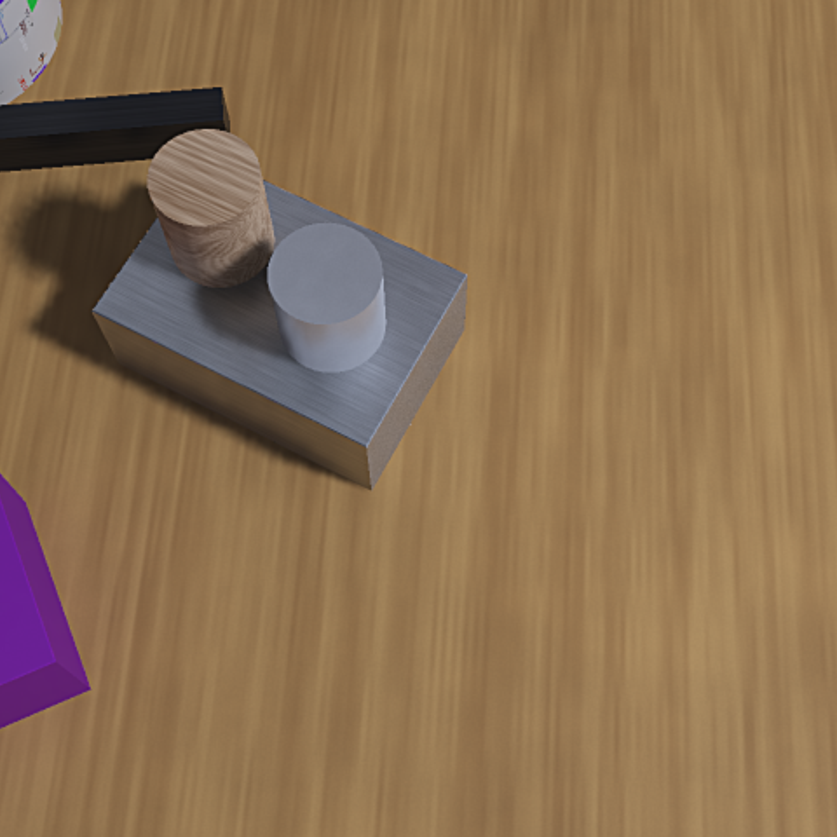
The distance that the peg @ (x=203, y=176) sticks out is 1.8 inches.
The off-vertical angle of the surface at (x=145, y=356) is 0 deg.
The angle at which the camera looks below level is 68 deg.
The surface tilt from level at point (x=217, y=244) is 90 deg.
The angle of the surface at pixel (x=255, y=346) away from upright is 90 deg.
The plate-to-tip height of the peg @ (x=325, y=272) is 1.6 inches.
